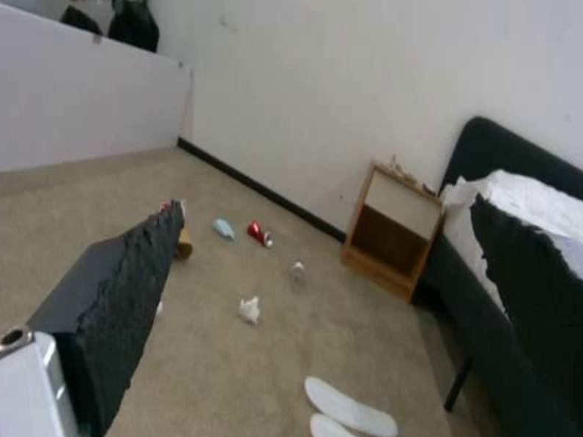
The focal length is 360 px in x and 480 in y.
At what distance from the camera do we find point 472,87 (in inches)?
77.16

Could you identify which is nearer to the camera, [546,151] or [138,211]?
[138,211]

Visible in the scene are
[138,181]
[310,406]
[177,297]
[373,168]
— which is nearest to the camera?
[310,406]

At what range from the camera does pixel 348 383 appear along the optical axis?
43.86 inches

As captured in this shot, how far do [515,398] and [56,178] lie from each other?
161.1cm

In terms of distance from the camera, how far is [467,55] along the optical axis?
1937mm

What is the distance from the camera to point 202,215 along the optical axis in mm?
1632

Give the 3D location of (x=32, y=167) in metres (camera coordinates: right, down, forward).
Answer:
(-0.938, -0.139, 1.305)

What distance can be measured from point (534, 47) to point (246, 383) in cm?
197.7

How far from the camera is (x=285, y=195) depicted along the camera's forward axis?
2.247 metres

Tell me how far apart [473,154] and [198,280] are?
5.273 ft

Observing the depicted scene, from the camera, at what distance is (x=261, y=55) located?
2.172 meters

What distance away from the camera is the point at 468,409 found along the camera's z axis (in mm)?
1273

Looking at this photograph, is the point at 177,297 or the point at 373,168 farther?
the point at 373,168

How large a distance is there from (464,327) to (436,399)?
25.4 centimetres

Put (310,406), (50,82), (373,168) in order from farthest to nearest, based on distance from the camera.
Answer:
(373,168) > (50,82) > (310,406)

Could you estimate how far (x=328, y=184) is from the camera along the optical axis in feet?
7.214

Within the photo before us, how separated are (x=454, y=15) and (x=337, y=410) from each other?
5.682 ft

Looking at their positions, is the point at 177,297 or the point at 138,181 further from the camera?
the point at 138,181

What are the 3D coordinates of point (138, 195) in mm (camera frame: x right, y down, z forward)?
(-644, -71, 1510)

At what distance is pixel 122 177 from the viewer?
1582 mm

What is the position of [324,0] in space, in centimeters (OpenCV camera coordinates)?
(19.1, -95.2, 205.6)

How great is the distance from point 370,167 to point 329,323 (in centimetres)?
100.9
